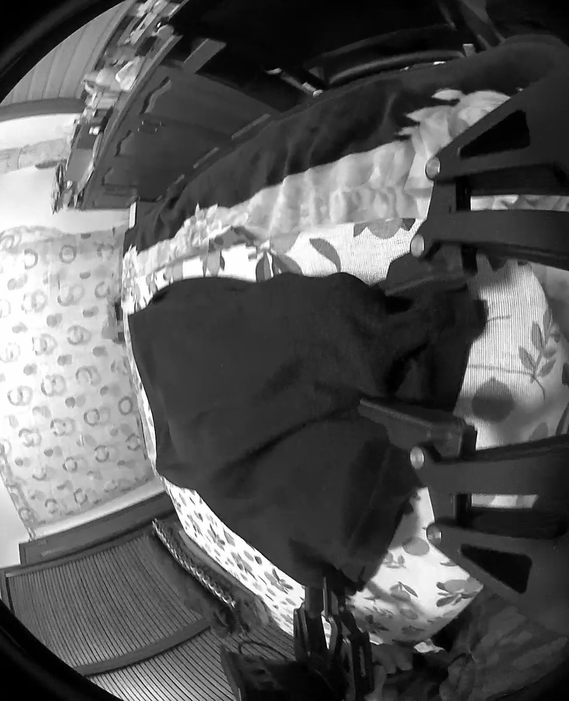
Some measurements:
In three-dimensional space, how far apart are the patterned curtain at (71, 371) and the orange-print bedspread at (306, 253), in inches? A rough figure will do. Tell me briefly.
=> Roughly 79 inches in a straight line.
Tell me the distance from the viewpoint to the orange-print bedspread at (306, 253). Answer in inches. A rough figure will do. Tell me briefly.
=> 5 inches from the camera.
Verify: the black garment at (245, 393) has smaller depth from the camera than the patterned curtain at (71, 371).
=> Yes.
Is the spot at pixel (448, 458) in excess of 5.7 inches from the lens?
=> No.
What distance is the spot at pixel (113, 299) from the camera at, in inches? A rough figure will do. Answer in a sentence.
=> I'd say 59 inches.
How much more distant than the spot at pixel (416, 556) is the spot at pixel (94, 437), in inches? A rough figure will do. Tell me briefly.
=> 54 inches, approximately.
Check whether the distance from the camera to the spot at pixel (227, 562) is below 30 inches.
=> Yes.
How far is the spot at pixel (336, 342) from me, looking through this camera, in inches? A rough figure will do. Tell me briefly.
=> About 4 inches.
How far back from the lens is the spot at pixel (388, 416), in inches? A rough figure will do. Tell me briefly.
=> Approximately 4 inches.
